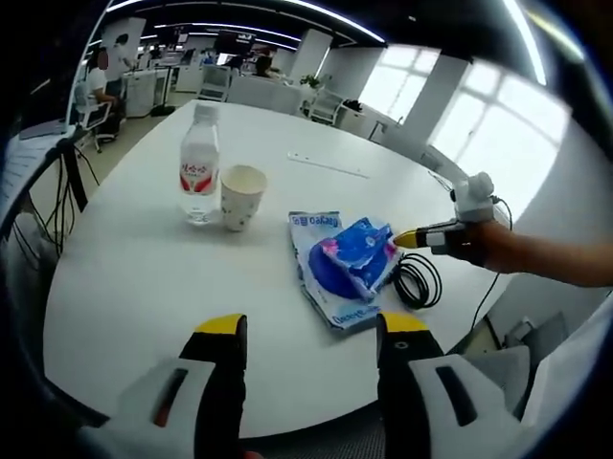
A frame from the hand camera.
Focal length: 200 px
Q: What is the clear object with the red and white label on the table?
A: It is a plastic bottle.
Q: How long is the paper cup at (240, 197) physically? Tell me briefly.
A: About 96 millimeters, I think.
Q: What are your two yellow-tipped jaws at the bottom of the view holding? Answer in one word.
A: Nothing
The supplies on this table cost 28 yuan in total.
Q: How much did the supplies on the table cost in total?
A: The supplies cost 28 yuan in total.
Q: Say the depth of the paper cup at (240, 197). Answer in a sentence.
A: It's roughly 242 millimeters from the lens.
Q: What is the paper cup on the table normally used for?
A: It is normally used for holding a drink.
